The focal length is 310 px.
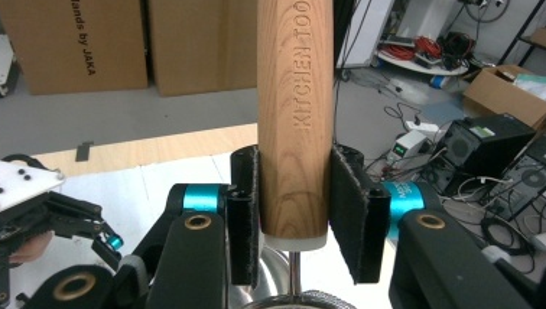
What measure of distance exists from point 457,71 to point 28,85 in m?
3.029

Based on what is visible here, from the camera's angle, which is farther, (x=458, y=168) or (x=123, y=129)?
(x=123, y=129)

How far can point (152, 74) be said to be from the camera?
2.007 metres

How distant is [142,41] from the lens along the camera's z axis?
5.760 ft

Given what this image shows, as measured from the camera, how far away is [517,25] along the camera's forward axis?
2632 mm

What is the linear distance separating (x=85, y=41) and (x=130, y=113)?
43.1 centimetres

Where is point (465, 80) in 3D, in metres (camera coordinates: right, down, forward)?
(1.696, -0.655, 2.830)

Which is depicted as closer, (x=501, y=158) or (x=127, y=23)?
(x=501, y=158)

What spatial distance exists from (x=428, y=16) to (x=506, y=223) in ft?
6.086

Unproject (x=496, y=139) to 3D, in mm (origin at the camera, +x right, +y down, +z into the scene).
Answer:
(982, -66, 1415)

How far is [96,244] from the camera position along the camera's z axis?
0.310 meters

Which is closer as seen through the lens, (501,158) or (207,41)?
(501,158)

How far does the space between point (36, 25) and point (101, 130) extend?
1.914ft

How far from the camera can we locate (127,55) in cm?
177.0

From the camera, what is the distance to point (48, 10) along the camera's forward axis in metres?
1.472

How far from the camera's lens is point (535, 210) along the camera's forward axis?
1626 millimetres

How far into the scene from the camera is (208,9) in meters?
1.709
